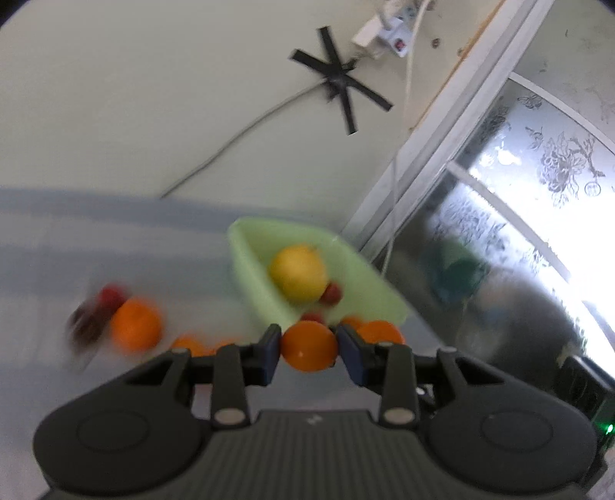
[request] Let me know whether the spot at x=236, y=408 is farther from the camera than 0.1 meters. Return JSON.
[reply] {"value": false}
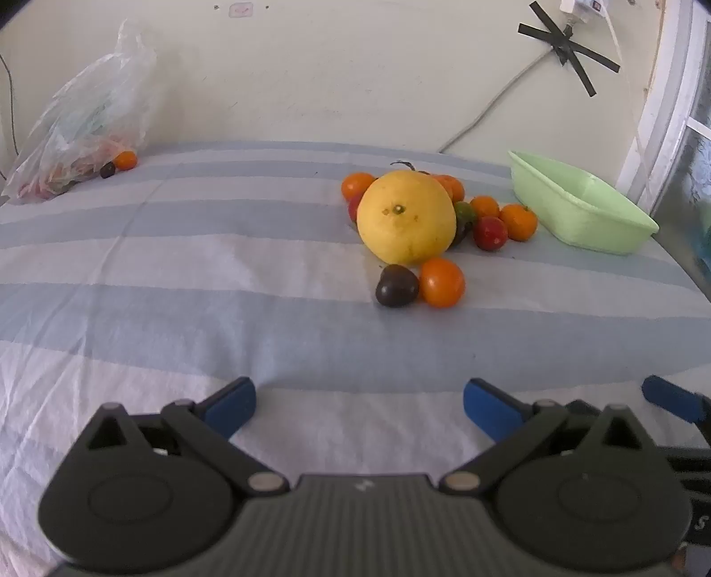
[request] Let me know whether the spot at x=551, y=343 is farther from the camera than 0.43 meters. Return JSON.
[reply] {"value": false}
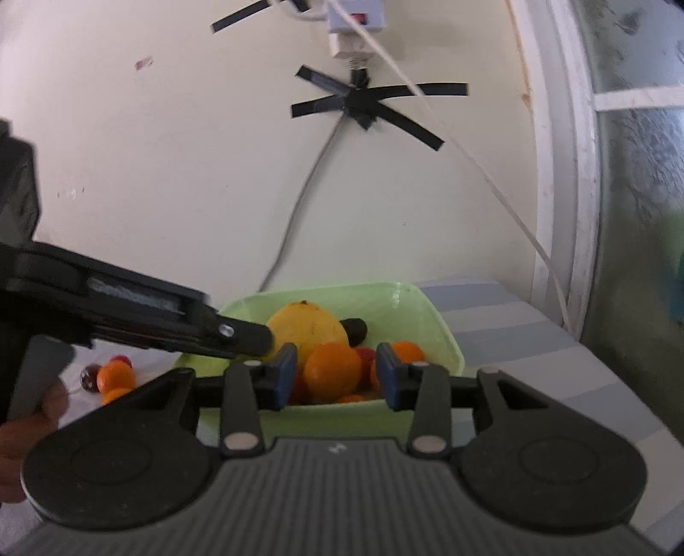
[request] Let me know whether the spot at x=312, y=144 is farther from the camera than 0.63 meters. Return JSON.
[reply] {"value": false}
